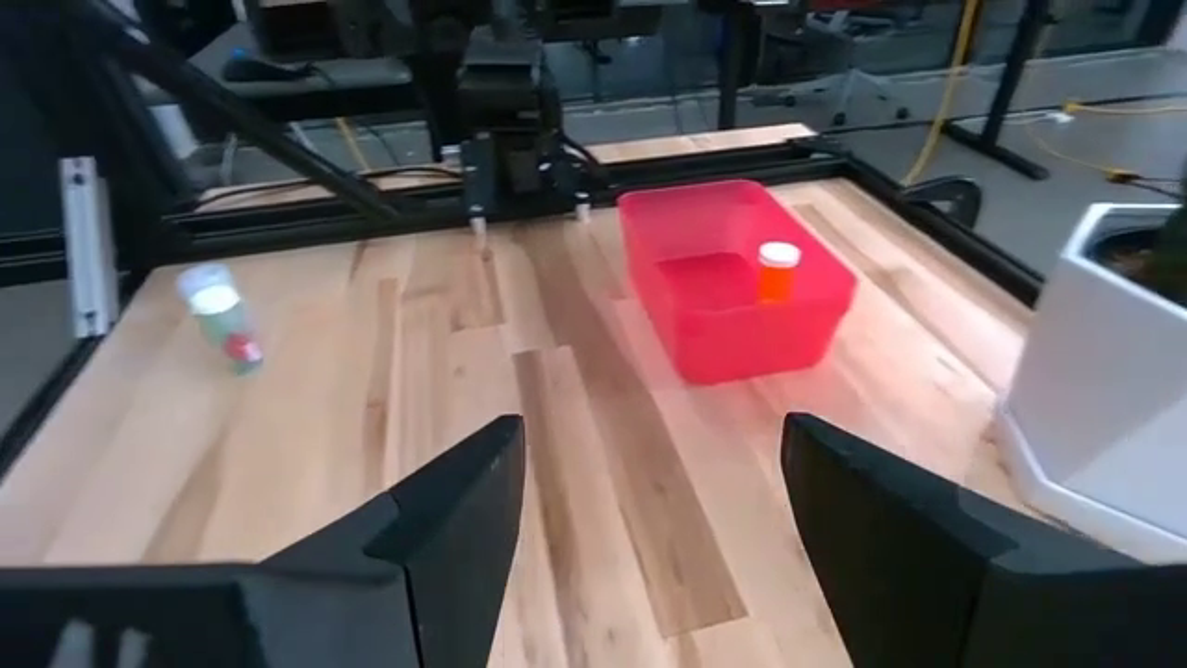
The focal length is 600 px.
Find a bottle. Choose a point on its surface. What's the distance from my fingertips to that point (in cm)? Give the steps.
Where the fingertips would meet: pixel (665, 438), depth ≈ 10.9 cm
Bottle: pixel (208, 290), depth ≈ 41.0 cm
Ahead = object depth - fingertip depth = 41.0 - 10.9 = 30.1 cm
Right of the fingertips ≈ -28.4 cm
Down from the fingertips ≈ -5.0 cm
Straight-line distance = √(ahead² + right² + down²) = √(30.1² + (-28.4)² + (-5.0)²) = 41.7 cm
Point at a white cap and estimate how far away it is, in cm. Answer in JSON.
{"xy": [781, 253], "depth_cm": 42.8}
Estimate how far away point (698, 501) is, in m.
0.336
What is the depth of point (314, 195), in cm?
65.6
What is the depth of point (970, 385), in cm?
40.5
